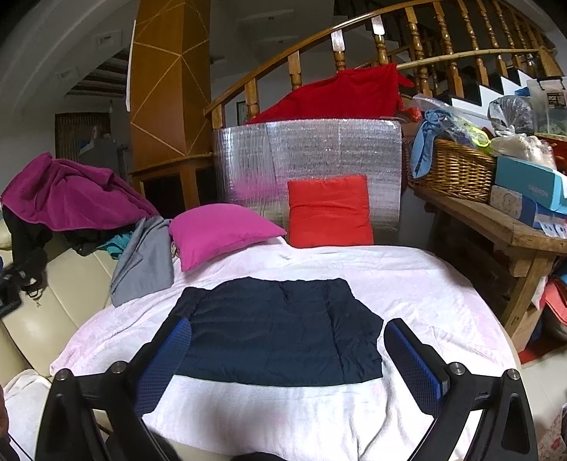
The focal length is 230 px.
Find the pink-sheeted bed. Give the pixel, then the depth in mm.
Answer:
(414, 277), 673 mm

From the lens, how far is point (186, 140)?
103.8 cm

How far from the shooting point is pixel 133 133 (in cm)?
103.8

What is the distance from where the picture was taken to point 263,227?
2.821 feet

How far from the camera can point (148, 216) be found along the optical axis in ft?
3.178

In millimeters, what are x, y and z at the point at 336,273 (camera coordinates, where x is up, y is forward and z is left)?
(-142, 758, -176)

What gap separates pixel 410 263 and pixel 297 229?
20.72 inches

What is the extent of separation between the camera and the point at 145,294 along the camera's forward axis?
0.713 metres

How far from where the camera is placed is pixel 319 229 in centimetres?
105.0

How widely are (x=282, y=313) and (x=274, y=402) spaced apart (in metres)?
0.207

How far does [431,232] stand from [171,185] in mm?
1465

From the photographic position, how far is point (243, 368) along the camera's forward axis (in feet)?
1.212

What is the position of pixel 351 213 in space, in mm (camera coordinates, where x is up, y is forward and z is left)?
(84, 1065, -319)

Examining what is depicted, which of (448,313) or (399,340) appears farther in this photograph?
(448,313)

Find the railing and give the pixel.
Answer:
(357, 23)

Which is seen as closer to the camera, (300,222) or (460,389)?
(460,389)

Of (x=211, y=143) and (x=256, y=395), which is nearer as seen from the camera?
(x=256, y=395)

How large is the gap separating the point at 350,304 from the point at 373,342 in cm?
12.4

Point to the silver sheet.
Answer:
(308, 163)

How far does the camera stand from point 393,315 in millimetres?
521
